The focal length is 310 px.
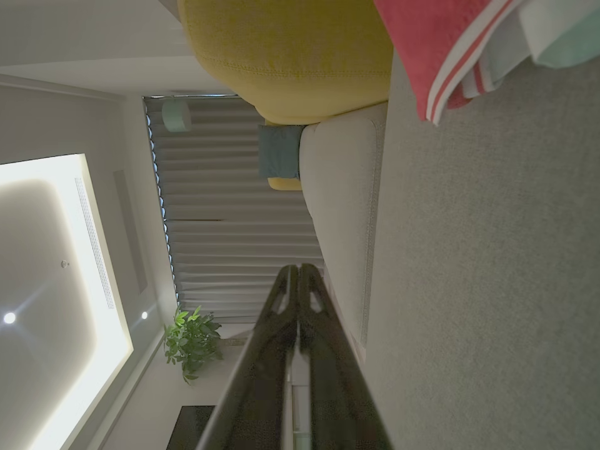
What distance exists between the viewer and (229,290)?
4.210 m

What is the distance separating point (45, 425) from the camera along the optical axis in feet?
7.551

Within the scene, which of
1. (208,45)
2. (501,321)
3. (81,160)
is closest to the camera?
(501,321)

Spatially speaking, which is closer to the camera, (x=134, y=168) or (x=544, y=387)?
(x=544, y=387)

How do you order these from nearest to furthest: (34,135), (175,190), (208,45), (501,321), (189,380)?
(501,321), (208,45), (34,135), (189,380), (175,190)

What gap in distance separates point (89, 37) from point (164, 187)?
2296mm

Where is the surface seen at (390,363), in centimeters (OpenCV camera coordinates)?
(10.3, 15.8, 34.0)

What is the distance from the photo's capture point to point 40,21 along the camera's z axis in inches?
64.14

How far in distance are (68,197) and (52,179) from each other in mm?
219

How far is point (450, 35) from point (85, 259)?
138.61 inches

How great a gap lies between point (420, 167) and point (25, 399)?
3194 mm

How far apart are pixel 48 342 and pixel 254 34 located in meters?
3.082

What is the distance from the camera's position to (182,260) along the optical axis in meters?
4.075

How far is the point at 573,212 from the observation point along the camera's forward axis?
0.131 m

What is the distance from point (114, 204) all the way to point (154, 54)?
2231 mm

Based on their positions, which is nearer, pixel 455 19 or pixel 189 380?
pixel 455 19

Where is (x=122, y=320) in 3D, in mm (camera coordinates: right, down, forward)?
(-2006, 1081, 3355)

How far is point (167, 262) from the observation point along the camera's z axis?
4.037 metres

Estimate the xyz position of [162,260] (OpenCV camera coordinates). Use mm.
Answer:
(-1826, 479, 4034)

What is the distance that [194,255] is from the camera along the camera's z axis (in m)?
4.054

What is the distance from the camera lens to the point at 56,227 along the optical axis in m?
2.573

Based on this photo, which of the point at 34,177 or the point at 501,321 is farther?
the point at 34,177

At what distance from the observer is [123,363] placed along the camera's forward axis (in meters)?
3.315
